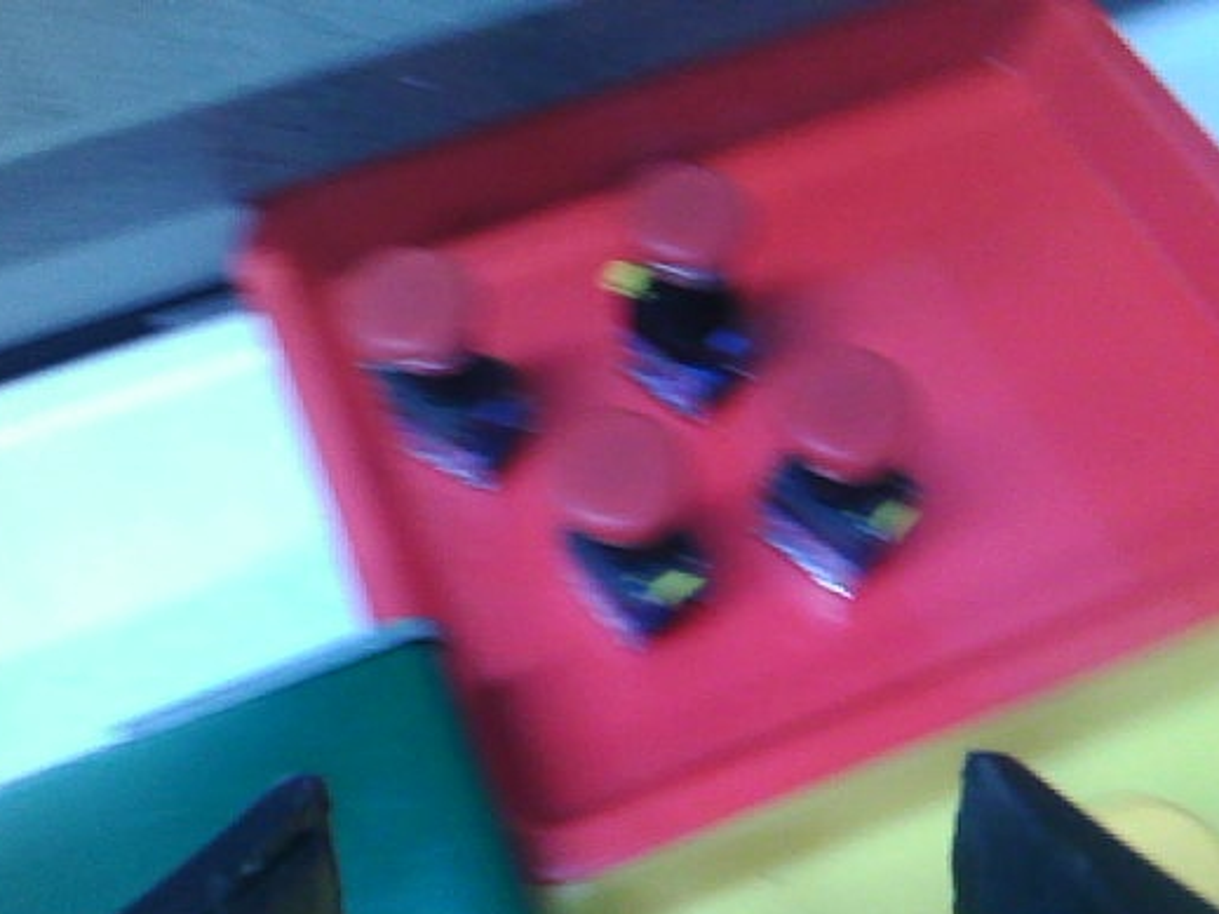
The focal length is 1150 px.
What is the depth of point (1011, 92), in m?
0.458
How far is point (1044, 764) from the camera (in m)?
0.334
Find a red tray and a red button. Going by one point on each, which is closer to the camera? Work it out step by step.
Red tray: at (994, 210), depth ≈ 43.2 cm
Red button: at (623, 468), depth ≈ 30.1 cm
Compare the depths: 30.1 < 43.2
Closer to the camera: red button
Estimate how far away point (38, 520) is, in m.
0.389
